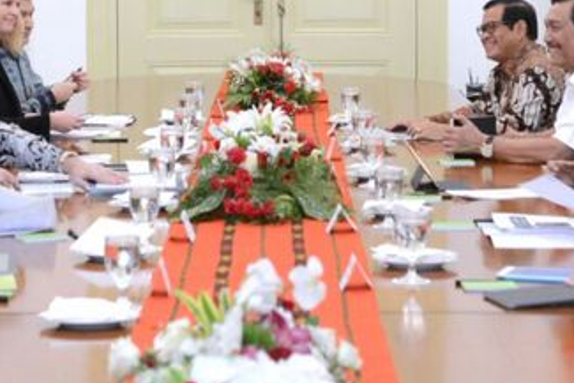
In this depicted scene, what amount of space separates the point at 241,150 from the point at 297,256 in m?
0.68

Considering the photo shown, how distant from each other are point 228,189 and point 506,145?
203cm

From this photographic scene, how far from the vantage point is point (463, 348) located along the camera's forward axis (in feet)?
11.6

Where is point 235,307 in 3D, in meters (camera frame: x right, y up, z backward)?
(-0.06, -0.13, -2.17)

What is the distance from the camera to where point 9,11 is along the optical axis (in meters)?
8.04

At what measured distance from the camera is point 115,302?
3.84 meters

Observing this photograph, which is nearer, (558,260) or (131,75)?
(558,260)

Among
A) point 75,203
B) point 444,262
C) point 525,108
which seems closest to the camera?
point 444,262

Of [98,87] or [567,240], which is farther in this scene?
[98,87]

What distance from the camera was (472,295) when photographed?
403cm

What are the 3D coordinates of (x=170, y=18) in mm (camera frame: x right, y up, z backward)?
(-726, 1078, -12077)

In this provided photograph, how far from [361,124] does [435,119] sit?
1340 mm

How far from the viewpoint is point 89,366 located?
3.38 meters

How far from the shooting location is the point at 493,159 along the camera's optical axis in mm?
6684

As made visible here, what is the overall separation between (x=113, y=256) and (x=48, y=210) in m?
1.03

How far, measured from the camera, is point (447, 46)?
39.8ft

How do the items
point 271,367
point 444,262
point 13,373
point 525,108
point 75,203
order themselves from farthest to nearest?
point 525,108 > point 75,203 > point 444,262 > point 13,373 > point 271,367

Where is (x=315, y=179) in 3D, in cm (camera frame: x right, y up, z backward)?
(7, 3, -513)

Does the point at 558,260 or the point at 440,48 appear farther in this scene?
the point at 440,48

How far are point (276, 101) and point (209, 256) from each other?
3.26 metres

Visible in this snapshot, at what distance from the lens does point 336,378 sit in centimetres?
225

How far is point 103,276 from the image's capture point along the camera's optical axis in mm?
4250

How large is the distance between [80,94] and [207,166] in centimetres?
454
